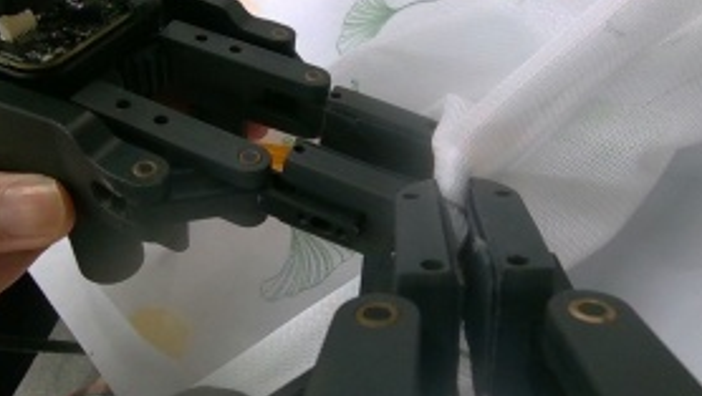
From the look of it, the spot at pixel (549, 366) is 0.070 m from the camera.
The distance from the camera to the spot at pixel (523, 273) is 0.074 m.
The distance from the camera to the spot at pixel (130, 51) is 0.170 m.
Seen from the camera, the spot at pixel (582, 208) lies at a depth of 0.128 m.
